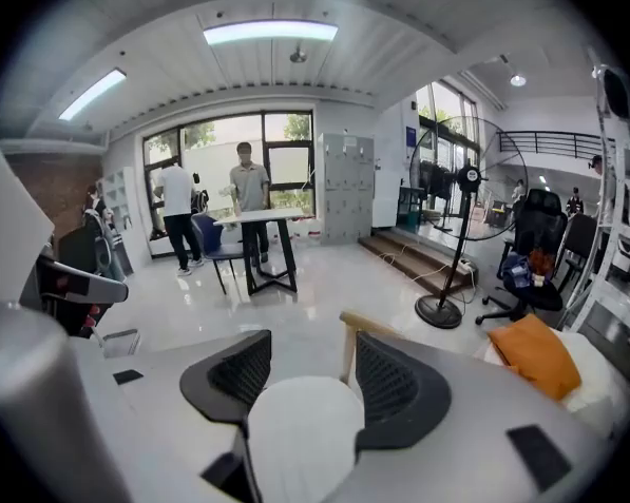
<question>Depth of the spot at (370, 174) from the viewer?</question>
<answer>8.9 ft.</answer>
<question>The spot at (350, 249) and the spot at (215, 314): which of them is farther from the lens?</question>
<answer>The spot at (350, 249).</answer>
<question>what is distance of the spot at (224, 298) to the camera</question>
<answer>4.9 ft.</answer>
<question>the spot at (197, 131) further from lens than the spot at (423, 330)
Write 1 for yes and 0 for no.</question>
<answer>1</answer>
